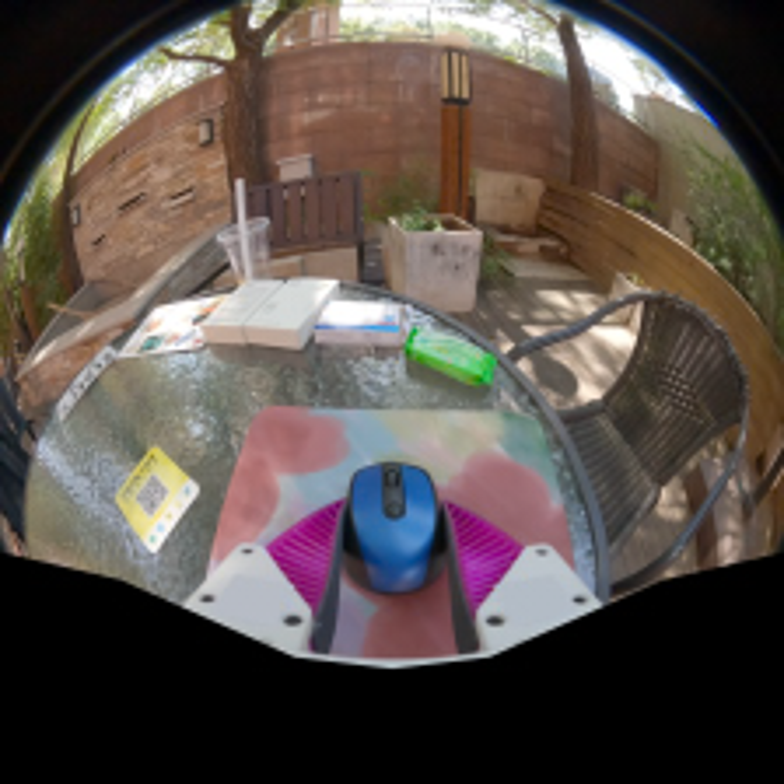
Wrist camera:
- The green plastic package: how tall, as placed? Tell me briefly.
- In this pose, the height of the green plastic package is 1.8cm.
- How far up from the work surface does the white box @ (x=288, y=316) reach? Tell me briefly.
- As it sits, the white box @ (x=288, y=316) is 2.5cm tall.
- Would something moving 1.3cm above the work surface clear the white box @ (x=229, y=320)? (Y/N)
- N
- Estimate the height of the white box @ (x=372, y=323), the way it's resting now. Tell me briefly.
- As it sits, the white box @ (x=372, y=323) is 1.5cm tall.
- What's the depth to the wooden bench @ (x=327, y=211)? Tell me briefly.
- In camera coordinates, the wooden bench @ (x=327, y=211) has a depth of 90.1cm.
